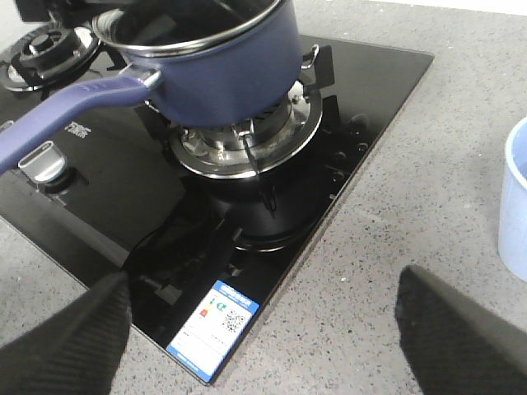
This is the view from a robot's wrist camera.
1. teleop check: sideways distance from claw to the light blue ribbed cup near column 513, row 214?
Right: 15.0cm.
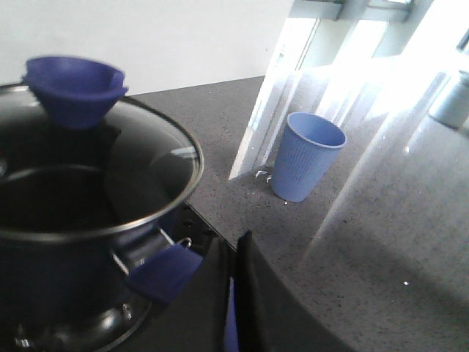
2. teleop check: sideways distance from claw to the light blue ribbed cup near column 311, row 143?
Right: 9.6cm.
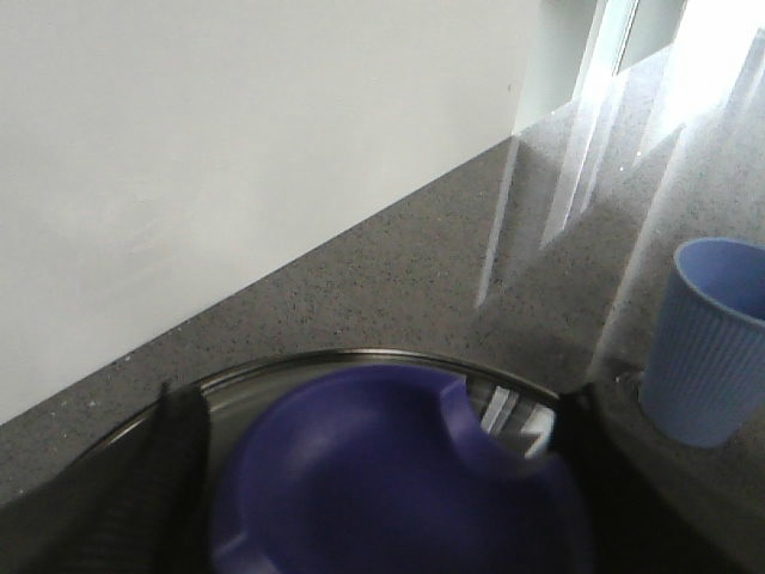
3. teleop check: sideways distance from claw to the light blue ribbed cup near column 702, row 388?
Right: 18.5cm.
